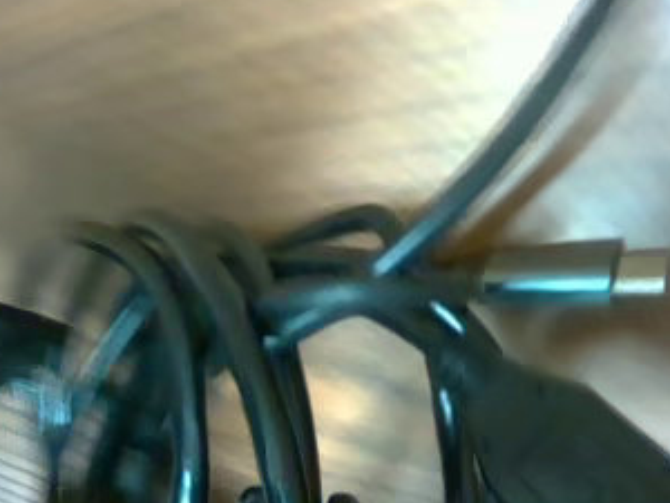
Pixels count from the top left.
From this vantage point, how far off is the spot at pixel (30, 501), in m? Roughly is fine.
0.20
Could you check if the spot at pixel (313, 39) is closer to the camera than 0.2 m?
Yes
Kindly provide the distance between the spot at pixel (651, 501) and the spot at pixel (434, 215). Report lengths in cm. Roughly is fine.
6
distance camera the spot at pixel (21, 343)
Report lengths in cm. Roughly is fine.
15
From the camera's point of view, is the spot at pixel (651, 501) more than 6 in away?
No
